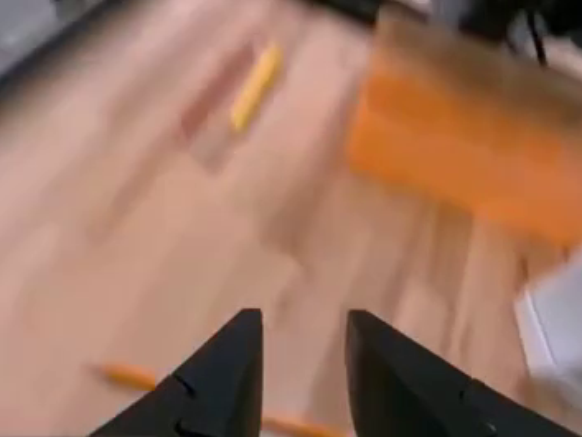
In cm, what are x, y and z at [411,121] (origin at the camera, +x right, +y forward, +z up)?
(12.6, 57.4, 10.2)

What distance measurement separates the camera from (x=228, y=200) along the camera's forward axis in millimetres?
435

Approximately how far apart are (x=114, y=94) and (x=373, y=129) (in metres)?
0.230

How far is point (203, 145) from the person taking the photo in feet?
1.528

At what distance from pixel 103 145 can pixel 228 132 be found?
0.111 m

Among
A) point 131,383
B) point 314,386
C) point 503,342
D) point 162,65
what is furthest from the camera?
point 162,65

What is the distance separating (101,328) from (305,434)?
14.7cm

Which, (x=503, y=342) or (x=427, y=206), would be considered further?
(x=427, y=206)

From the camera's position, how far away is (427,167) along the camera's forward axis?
1.576ft

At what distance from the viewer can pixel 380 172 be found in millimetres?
497

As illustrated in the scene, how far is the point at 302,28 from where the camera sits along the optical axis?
2.079ft

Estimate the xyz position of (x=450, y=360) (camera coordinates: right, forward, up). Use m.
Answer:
(0.118, 0.398, -0.106)

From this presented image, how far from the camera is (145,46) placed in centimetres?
53.0

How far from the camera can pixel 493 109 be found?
24.34 inches

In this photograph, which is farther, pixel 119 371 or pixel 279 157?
pixel 279 157

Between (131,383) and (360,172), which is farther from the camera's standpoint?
(360,172)

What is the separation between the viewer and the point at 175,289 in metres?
0.370

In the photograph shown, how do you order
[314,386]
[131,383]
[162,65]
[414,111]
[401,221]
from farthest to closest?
1. [414,111]
2. [162,65]
3. [401,221]
4. [314,386]
5. [131,383]

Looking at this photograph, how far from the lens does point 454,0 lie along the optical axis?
70.8 cm

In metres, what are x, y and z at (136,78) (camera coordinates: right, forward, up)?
(-0.145, 0.498, 0.130)

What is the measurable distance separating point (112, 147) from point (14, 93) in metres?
0.099

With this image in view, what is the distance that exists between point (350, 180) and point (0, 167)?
0.289 meters

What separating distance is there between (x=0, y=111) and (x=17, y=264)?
151mm
